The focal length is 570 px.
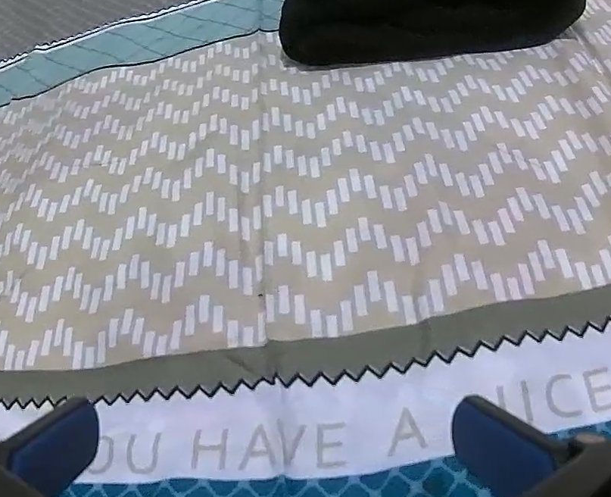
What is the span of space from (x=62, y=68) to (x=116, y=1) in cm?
11.9

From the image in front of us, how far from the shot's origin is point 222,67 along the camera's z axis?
42.1 centimetres

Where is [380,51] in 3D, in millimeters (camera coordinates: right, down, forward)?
(54, -139, 382)

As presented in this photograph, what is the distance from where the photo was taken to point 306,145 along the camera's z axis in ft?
1.134

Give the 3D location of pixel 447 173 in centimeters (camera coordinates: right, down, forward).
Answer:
(7.9, -4.2, 30.9)

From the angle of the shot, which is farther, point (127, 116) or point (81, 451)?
point (127, 116)

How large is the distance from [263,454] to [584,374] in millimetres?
142

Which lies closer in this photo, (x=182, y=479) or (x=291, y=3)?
(x=182, y=479)

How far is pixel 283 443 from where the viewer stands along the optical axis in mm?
231

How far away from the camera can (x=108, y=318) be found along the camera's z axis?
289mm

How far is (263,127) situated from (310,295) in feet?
0.449

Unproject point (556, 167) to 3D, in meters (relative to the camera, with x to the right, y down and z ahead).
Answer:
(0.140, -0.046, 0.292)

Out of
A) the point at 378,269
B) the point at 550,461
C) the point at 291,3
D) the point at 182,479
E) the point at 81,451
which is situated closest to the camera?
the point at 550,461

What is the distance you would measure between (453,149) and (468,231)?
0.062 meters

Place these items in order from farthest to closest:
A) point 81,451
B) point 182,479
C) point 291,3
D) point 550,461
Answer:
point 291,3 → point 182,479 → point 81,451 → point 550,461

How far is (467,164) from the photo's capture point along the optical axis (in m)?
0.310

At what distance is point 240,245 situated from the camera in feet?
0.998

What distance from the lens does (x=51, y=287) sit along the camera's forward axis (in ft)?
1.016

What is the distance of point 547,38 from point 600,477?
358mm

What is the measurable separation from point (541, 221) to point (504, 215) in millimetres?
20

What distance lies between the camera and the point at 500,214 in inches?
11.05

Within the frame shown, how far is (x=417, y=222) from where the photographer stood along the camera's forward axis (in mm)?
290

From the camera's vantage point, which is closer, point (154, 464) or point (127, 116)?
point (154, 464)
